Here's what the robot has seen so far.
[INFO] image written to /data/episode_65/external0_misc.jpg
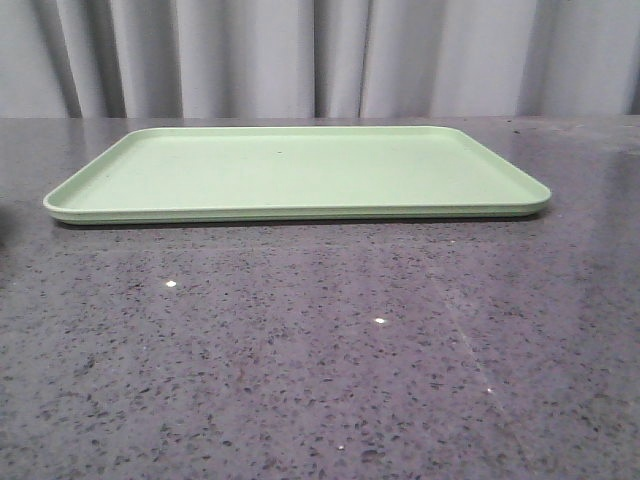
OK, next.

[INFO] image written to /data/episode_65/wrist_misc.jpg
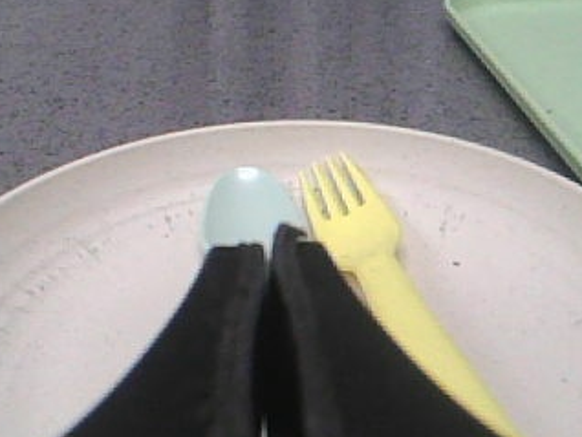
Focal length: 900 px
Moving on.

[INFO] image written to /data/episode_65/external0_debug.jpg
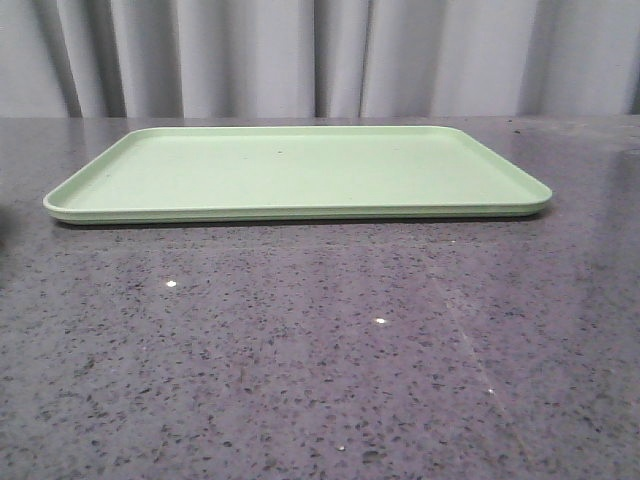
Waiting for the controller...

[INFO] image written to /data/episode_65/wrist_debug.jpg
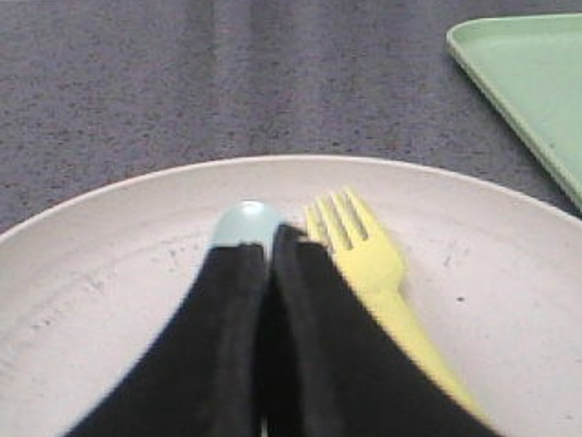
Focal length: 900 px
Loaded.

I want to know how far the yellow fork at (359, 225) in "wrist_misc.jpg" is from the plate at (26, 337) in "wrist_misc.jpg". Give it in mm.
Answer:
around 103mm
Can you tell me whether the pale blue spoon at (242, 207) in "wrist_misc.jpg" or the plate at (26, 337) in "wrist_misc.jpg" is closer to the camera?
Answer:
the plate
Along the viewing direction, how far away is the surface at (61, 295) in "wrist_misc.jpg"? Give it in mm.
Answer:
around 267mm
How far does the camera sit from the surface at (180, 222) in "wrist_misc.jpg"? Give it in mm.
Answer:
around 299mm
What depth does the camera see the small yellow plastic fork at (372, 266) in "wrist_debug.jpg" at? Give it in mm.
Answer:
around 282mm
